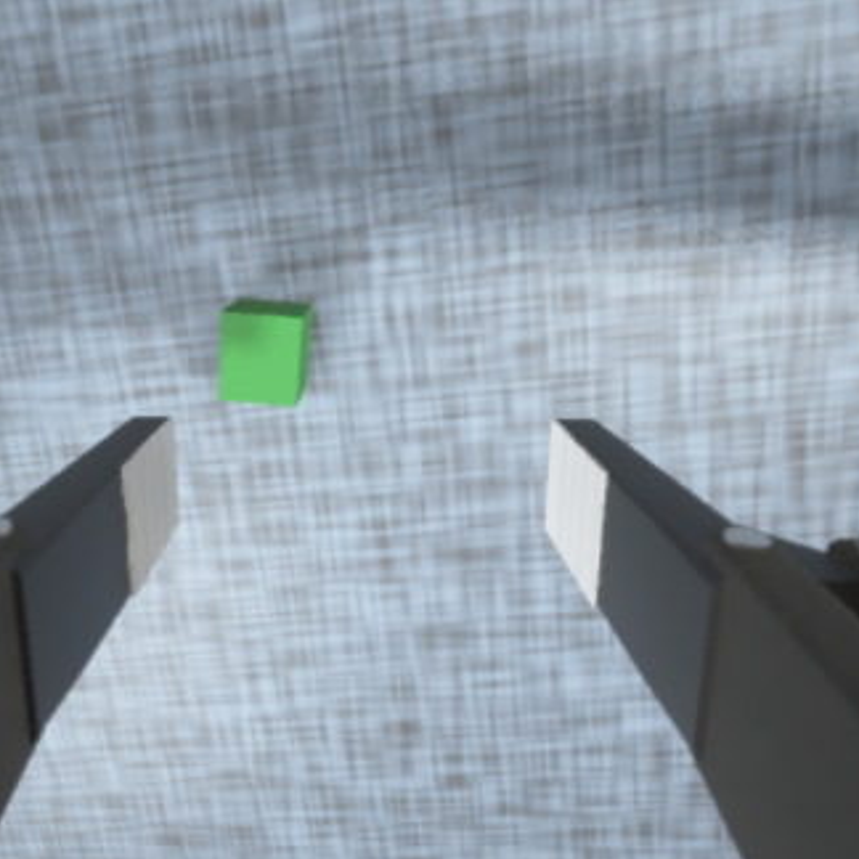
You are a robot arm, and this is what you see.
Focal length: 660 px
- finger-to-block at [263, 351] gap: 15.3 centimetres
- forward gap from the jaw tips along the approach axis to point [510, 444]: 18.1 centimetres
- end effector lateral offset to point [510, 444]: 7.3 centimetres to the right
